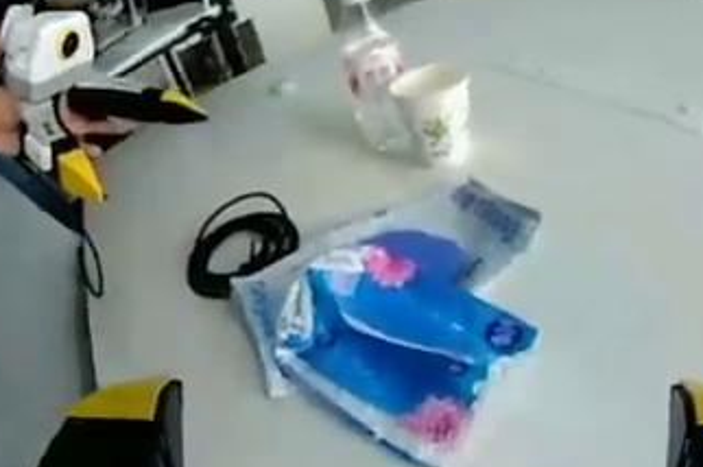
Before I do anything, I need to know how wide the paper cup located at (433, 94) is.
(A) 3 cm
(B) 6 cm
B
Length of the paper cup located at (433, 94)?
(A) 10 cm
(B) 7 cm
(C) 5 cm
A
